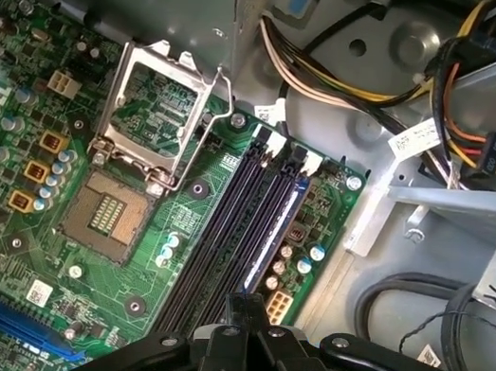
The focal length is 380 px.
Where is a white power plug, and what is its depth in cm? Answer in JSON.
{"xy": [276, 307], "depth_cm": 19.7}
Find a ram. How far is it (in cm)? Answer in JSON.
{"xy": [285, 217], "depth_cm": 17.7}
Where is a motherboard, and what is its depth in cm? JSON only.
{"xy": [199, 190], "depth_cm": 20.6}
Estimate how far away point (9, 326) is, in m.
0.199
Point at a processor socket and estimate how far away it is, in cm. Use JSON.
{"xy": [110, 214], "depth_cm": 20.7}
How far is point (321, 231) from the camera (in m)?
0.207
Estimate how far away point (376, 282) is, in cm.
22.1
